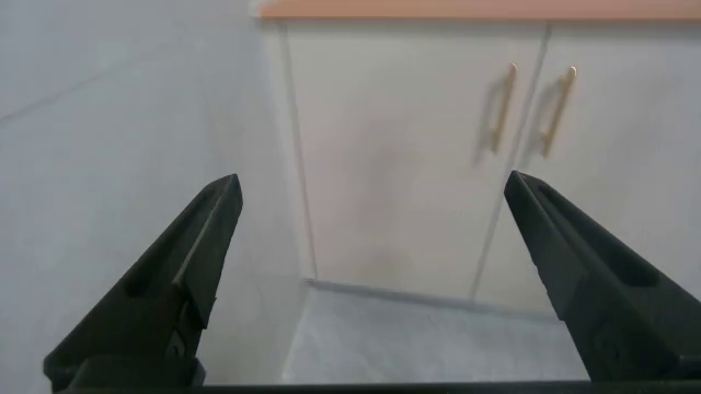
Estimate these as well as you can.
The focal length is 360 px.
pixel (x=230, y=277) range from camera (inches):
22.5
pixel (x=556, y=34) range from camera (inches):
20.3
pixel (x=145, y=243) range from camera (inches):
14.9
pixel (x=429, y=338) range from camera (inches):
37.7
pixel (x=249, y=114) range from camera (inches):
23.2
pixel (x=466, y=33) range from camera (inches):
21.2
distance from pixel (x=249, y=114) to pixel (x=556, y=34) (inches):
19.1
